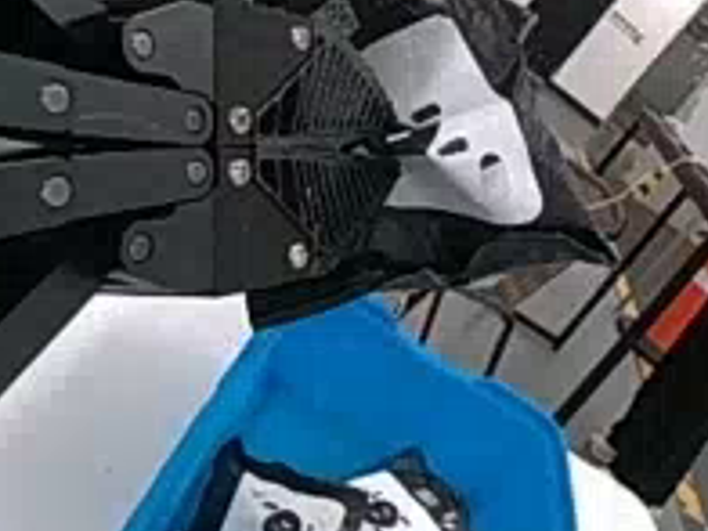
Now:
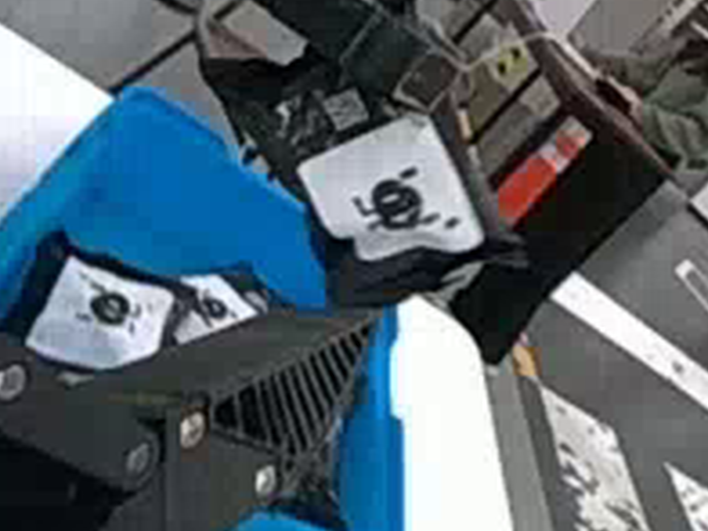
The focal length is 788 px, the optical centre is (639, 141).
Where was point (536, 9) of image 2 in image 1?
[679, 132]
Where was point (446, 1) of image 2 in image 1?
[586, 126]
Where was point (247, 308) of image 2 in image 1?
[418, 509]
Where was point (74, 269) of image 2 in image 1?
[248, 486]
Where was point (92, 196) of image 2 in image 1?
[270, 391]
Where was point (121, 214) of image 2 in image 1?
[295, 402]
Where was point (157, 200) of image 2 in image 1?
[329, 385]
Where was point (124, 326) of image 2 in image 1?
out of view
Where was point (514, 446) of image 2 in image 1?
out of view
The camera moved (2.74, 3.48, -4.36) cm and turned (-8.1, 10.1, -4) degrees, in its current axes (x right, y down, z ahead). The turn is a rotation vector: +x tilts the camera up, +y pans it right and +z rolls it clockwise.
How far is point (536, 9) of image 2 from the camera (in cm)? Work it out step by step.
Match in image 1: (679, 132)
Lens distortion: small
With the camera's turn undone = (679, 132) rotated by (8.1, -10.1, 4) degrees = (544, 17)
Shift in x = 544 - 536 = 8 px, too small to triangulate
Depth by eye ≈ 242.1 cm
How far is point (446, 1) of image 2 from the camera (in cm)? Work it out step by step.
Match in image 1: (586, 126)
Lens distortion: small
With the camera's turn undone = (586, 126) rotated by (8.1, -10.1, 4) degrees = (447, 2)
Shift in x = 447 - 446 = 1 px, too small to triangulate
Depth by eye ≈ 735.0 cm
